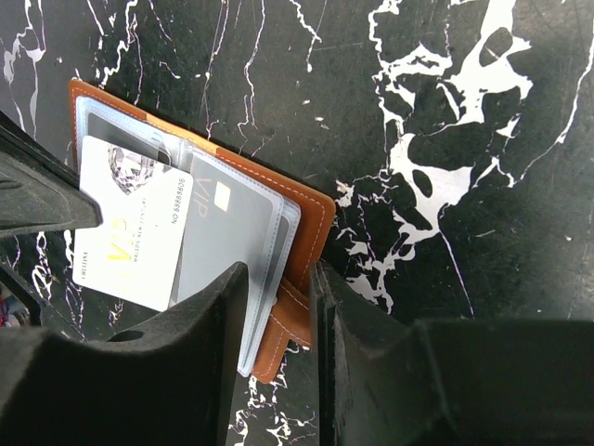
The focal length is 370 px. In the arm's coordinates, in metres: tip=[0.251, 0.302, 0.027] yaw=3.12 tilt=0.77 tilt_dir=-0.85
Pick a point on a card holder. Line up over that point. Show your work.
Card holder: pixel (288, 322)
Where the gripper would land: (277, 267)
Gap right in the picture: about 0.005 m
Gap up in the picture: about -0.026 m
Picture right, in the arm's axes = (cos(yaw), sin(yaw)) = (cos(3.12), sin(3.12)) = (-1.000, 0.022)
Picture up, in the arm's axes = (-sin(yaw), cos(yaw)) = (-0.022, -1.000)
Move = gap right * picture right + gap up * picture up = 0.005 * (-1.000, 0.022) + (-0.026) * (-0.022, -1.000) = (-0.004, 0.026) m
Target = tip + move = (0.251, 0.302) + (-0.004, 0.026) = (0.247, 0.328) m
Distance to move = sqrt((-0.004)^2 + 0.026^2) = 0.026 m
Already lined up (within 0.02 m)? 0.026 >= 0.02, so no
